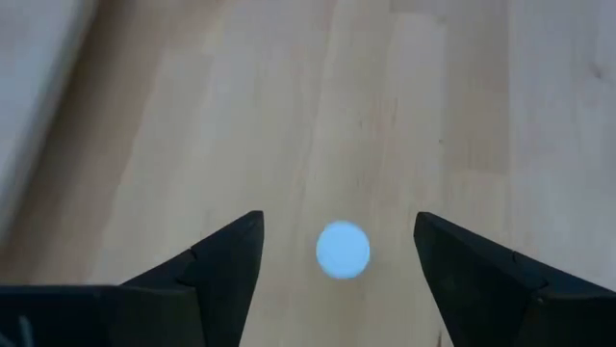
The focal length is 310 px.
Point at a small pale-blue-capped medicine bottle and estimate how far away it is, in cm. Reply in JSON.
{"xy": [343, 248], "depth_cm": 15.3}
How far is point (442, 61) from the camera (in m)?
0.246
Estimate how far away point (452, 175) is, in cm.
22.0
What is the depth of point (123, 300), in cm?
4.1
